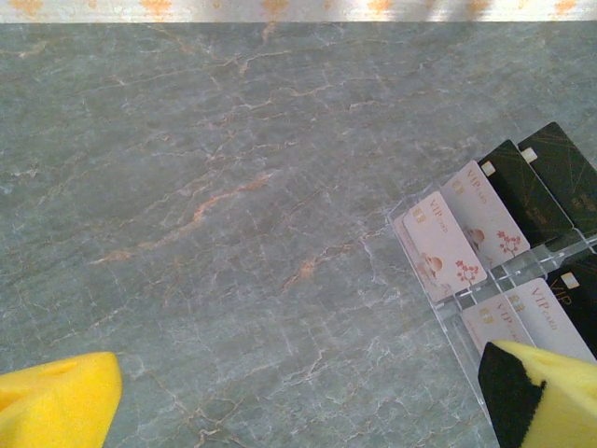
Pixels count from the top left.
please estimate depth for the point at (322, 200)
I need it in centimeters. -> roughly 36.6 cm
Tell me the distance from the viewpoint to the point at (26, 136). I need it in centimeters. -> roughly 36.2 cm
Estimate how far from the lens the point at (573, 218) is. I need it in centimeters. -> roughly 27.2 cm
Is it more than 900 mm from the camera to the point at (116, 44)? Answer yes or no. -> no
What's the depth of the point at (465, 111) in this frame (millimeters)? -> roughly 444 mm
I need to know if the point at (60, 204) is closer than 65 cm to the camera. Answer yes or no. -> yes
